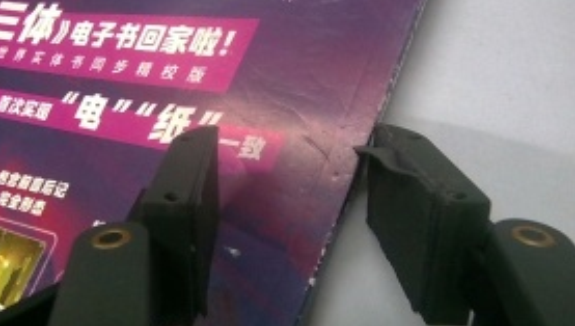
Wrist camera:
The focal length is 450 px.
Based on this photo, what's the distance between the spot at pixel column 289, row 179 and the purple paperback @ column 158, row 38? Use cm. Number only.
7.1
Quick check: how far is the spot at pixel column 426, row 316 from the spot at pixel column 430, row 55? Use cm. Number only.
7.1
Distance between the spot at pixel column 277, row 52 and the spot at pixel column 140, row 92 please
Use cm. Number only.
4.4
farther from camera: the spot at pixel column 140, row 92 or the spot at pixel column 434, row 295?
spot at pixel column 140, row 92
How far does the spot at pixel column 542, row 115 lie from the point of view of this shot? Use cm. Number only.
10.9
What is the depth value of the purple paperback @ column 158, row 38? Use cm. Number only.
13.5
